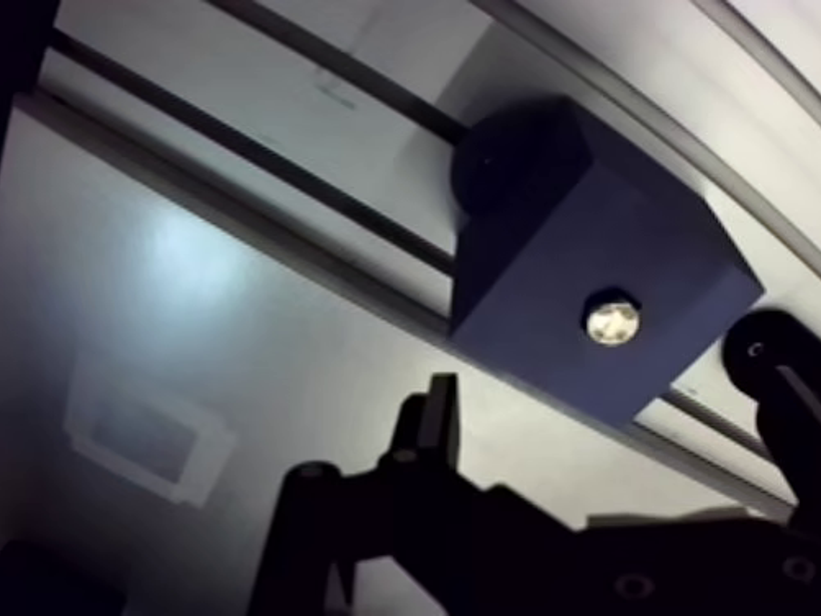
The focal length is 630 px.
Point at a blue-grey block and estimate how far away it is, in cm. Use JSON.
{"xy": [587, 225], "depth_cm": 17.8}
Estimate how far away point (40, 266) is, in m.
0.24
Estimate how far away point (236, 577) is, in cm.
38.9
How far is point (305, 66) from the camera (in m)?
0.21
